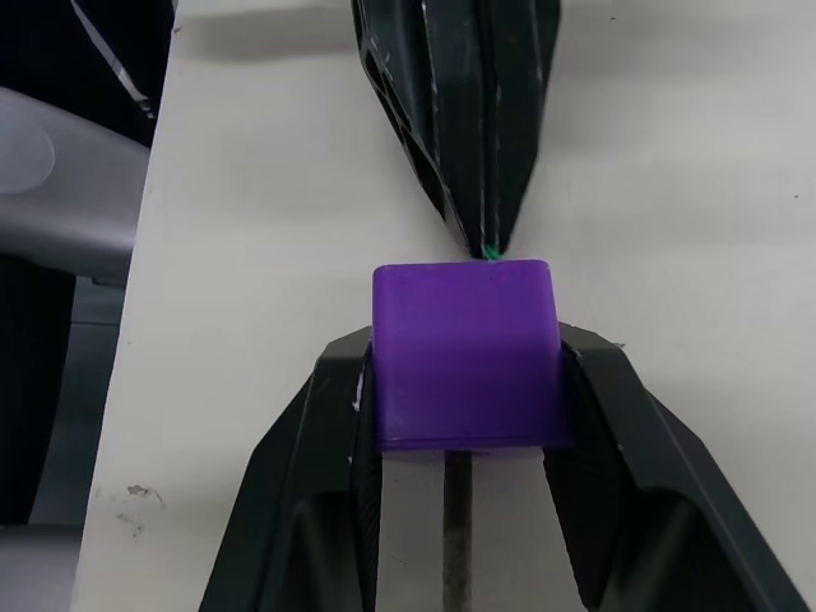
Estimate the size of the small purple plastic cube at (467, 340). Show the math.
True size ≈ 2.9 cm
Opposite edges: (463, 263), (474, 449)
Size in pixels = sqrt((474 - 463)^2 + (449 - 263)^2) = 186 px
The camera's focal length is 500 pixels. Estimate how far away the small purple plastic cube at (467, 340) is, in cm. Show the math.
Distance = focal length * true size / size in pixels = 500 * 2.9 / 186 = 7.8 cm
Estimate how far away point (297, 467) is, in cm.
6.1
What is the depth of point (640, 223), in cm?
11.2
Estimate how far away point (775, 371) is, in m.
0.104
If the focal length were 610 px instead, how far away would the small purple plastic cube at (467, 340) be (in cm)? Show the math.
Distance = focal length * true size / size in pixels = 610 * 2.9 / 186 = 9.5 cm
